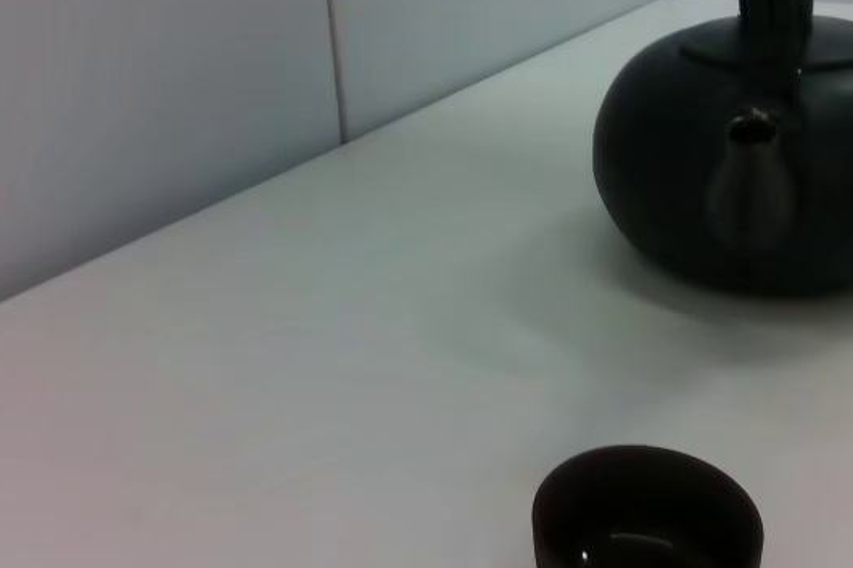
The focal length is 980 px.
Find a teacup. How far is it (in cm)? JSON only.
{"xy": [649, 507], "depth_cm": 24.4}
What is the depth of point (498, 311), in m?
0.366
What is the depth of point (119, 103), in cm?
43.4
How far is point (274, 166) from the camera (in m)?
0.514
